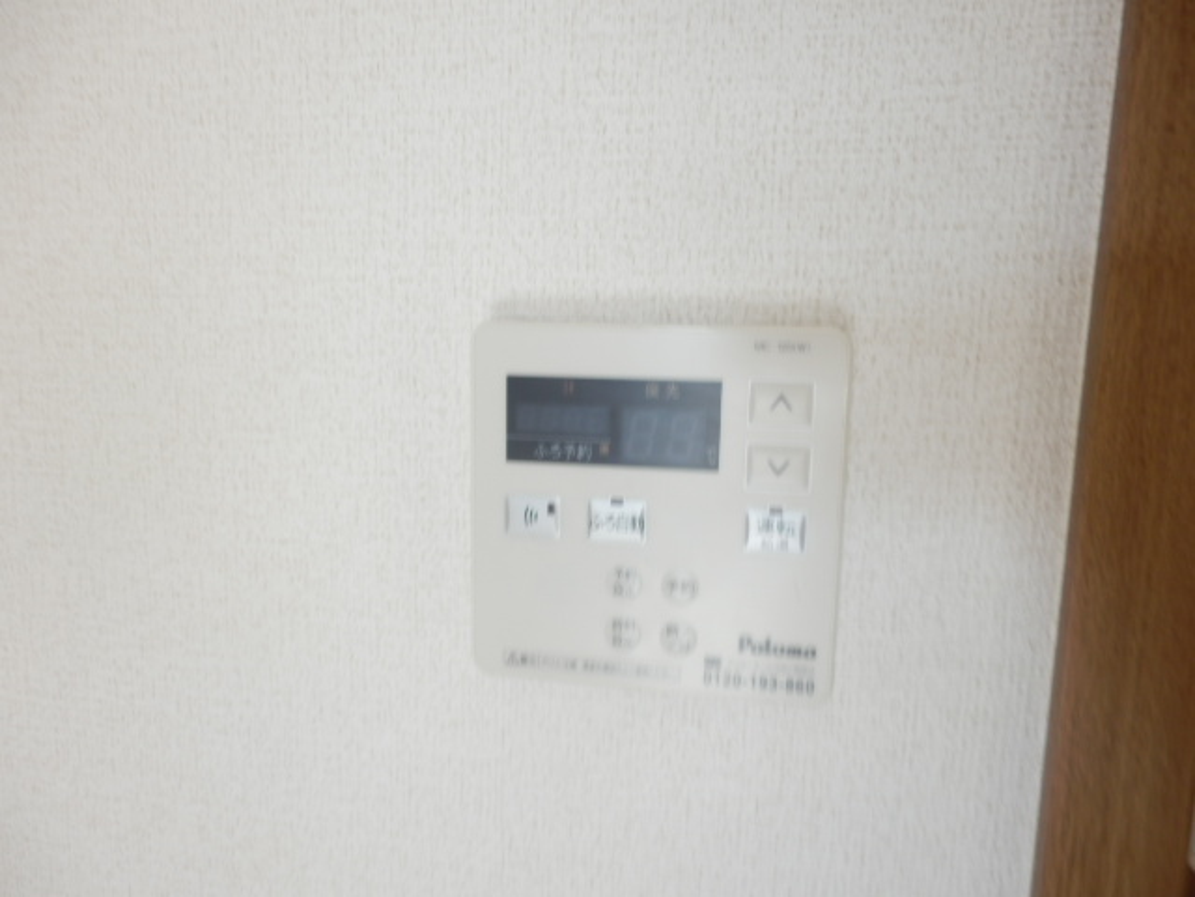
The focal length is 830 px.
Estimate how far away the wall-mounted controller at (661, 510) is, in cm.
27.8
